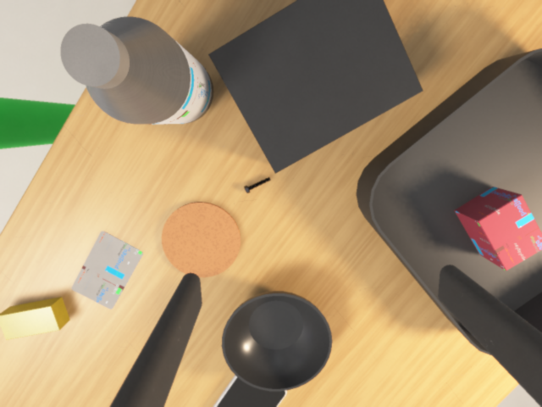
spatial distance the bin at (459, 175) to the card at (107, 270) (centimeters) ... 42
the bin at (459, 175) camera depth (centimeters) ... 39
the box at (315, 74) range from camera (centimeters) ... 31
farther of the bowl at (276, 341) and the bottle at (138, 73) ... bowl
